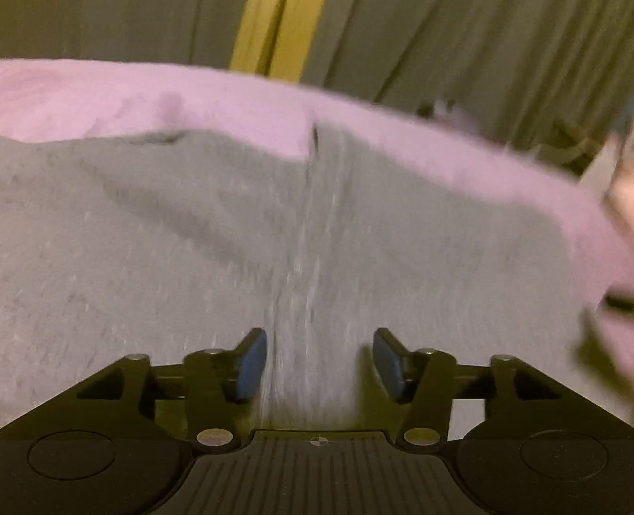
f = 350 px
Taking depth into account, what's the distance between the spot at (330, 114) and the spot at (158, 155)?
22.2 centimetres.

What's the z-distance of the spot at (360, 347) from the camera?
17.4 centimetres.

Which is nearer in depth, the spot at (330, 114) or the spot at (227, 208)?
The spot at (227, 208).

